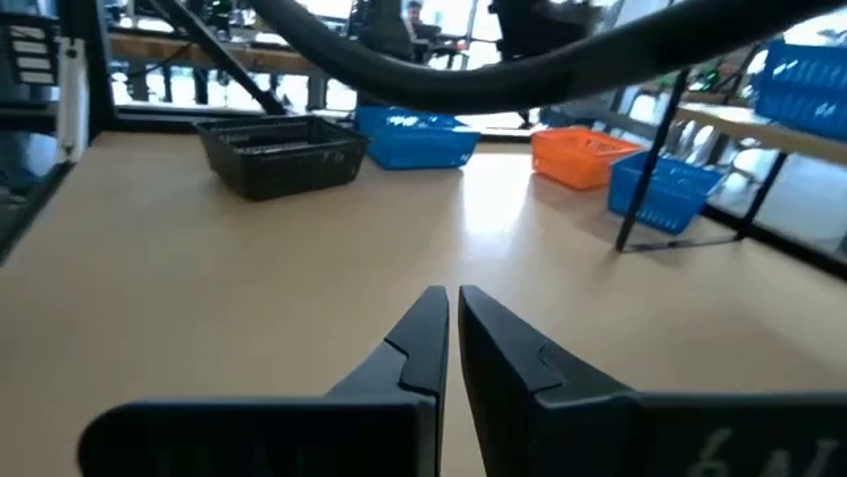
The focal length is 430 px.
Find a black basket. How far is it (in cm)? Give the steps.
Position in the image: (278, 157)
Opposite edges: (210, 163), (364, 150)
Size in pixels = sqrt((364 - 210)**2 + (163 - 150)**2) = 155 px
Real size ~ 16.2 cm
Distance from the camera = focal length * real size / size in pixels = 430 * 16.2 / 155 = 44.9 cm
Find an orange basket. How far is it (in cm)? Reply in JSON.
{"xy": [575, 151], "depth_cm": 60.3}
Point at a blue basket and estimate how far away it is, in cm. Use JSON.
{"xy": [659, 216], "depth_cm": 51.8}
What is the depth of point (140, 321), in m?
0.25
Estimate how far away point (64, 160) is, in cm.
43.7
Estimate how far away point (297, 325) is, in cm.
27.3
